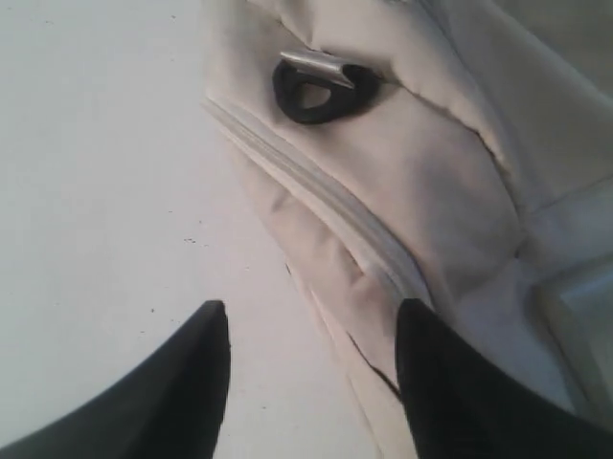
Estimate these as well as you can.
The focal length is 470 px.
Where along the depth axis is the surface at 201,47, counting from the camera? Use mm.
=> 414 millimetres or so.
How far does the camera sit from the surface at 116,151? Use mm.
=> Close to 392 millimetres.
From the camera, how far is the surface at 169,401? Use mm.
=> 75 millimetres or so.
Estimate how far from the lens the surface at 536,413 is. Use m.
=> It's 0.070 metres away.
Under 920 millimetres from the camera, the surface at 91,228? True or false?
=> True.
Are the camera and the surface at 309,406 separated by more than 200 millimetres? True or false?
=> True.
